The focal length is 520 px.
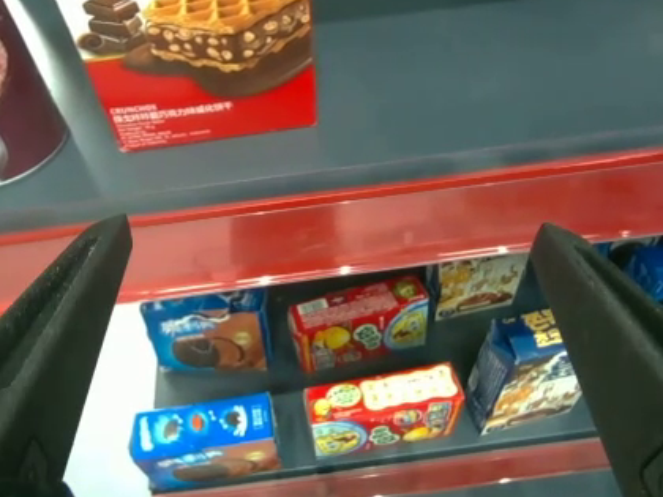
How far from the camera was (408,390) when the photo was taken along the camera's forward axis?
456 mm

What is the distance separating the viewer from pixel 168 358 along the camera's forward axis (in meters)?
0.53

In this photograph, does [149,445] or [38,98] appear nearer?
[38,98]

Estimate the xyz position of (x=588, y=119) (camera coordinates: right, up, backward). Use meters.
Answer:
(0.109, 0.055, -0.231)

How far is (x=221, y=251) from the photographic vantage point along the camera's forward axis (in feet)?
0.68

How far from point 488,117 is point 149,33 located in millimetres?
144

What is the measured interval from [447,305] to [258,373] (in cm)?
21.6

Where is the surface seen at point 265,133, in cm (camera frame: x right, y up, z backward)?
(-2.9, 5.1, -22.7)

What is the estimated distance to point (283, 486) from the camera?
47.7cm

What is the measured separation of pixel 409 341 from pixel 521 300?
0.472 ft

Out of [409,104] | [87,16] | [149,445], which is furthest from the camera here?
[149,445]

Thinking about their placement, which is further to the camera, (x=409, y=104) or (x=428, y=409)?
(x=428, y=409)

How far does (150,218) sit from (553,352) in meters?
0.34

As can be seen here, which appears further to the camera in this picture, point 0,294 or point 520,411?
point 520,411

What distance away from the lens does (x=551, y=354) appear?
16.47 inches

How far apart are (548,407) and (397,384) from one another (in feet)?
0.48

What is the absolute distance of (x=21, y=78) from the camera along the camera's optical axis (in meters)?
0.20

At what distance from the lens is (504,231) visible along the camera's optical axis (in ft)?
0.73

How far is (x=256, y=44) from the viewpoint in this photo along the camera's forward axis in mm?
200

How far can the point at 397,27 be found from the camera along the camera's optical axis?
0.955ft

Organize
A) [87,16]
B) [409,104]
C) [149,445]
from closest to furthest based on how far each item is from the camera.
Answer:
[87,16], [409,104], [149,445]

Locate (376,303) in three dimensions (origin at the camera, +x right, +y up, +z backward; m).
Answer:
(0.044, -0.055, -0.514)

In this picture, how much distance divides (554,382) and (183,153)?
1.240 feet
